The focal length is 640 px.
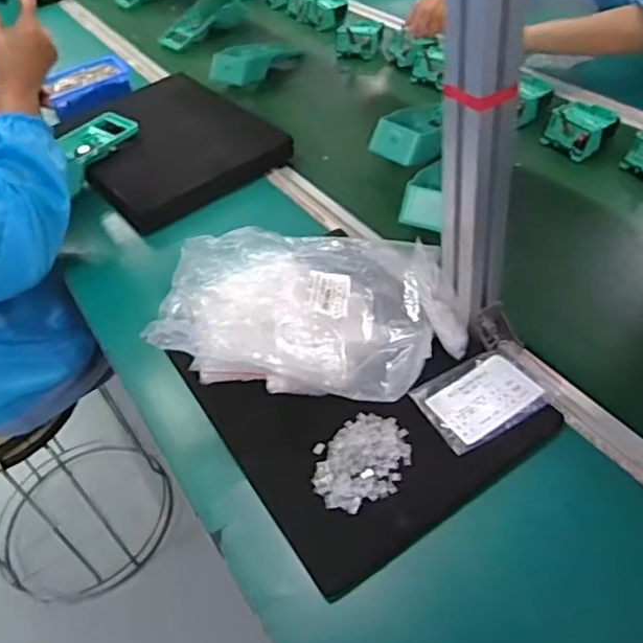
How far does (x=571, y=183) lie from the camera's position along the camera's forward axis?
0.794 m

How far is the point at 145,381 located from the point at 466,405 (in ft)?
1.041

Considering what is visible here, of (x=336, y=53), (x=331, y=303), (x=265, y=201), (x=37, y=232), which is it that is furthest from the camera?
(x=336, y=53)

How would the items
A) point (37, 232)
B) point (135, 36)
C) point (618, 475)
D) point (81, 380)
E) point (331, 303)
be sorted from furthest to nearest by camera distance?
1. point (135, 36)
2. point (81, 380)
3. point (37, 232)
4. point (331, 303)
5. point (618, 475)

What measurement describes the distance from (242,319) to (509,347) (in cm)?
25.6

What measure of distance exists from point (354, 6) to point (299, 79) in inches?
10.75

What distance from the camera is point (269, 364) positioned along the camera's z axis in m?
0.560

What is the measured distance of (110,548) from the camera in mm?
1271

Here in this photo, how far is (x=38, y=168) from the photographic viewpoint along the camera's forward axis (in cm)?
75.6

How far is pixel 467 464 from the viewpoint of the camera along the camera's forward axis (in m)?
0.529

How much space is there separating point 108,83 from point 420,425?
844 millimetres

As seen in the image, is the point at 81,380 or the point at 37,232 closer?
the point at 37,232

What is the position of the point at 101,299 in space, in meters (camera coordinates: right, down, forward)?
(-0.256, -0.026, 0.748)

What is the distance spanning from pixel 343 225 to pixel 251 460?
332mm

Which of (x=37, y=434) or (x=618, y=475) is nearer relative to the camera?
(x=618, y=475)

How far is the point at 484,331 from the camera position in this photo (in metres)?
0.612

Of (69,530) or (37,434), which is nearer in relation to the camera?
(37,434)

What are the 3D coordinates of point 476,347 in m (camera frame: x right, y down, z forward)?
(0.148, 0.025, 0.609)

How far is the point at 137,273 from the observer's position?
2.567 ft

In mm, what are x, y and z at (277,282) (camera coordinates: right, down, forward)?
(-43, -39, 631)

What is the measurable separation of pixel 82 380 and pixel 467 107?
0.773 metres

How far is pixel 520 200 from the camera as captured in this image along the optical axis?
823 mm

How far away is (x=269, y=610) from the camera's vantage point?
48.2 centimetres
